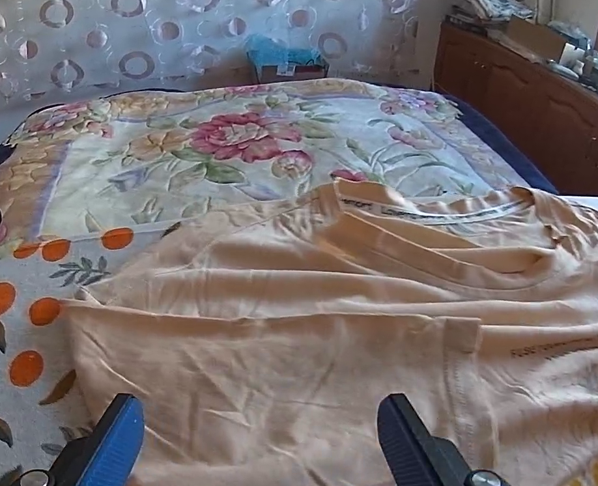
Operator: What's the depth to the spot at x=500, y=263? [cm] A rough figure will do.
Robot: 22 cm
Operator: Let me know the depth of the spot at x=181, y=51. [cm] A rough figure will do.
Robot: 160 cm
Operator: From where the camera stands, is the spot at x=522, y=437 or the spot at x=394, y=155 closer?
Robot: the spot at x=522, y=437
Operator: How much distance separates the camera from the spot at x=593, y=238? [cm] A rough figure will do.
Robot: 28 cm
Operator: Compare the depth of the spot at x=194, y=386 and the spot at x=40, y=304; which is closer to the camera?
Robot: the spot at x=194, y=386
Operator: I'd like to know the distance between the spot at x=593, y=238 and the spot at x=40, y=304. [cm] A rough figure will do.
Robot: 41 cm
